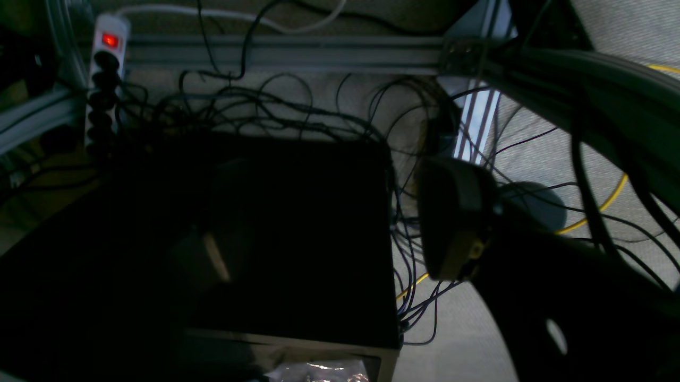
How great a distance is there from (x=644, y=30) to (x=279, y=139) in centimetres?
77.8

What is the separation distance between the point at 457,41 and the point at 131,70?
26.58 inches

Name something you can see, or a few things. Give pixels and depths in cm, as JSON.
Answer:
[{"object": "power strip", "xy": [105, 68], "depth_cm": 52.1}, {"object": "dark box", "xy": [297, 233], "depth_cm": 37.4}]

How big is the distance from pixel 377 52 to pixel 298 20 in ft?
0.540

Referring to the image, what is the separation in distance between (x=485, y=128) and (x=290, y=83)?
1.409 feet

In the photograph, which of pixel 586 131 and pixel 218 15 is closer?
pixel 586 131

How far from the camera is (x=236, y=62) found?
0.568 m

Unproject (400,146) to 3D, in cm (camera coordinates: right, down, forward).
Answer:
(12.7, -11.0, 67.0)

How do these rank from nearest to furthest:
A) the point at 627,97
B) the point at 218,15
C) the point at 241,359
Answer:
1. the point at 627,97
2. the point at 241,359
3. the point at 218,15

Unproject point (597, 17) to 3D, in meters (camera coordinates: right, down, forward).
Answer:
(0.492, -0.346, 0.552)

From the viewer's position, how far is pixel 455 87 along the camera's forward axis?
0.558 m

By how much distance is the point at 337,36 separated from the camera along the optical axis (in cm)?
53.5

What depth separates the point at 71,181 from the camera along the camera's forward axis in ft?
2.069

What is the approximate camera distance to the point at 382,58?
0.537 m

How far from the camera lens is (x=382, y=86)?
0.608 metres

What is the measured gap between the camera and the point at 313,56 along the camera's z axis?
547mm

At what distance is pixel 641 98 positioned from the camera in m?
0.190

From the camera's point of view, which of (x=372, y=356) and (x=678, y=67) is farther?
(x=678, y=67)
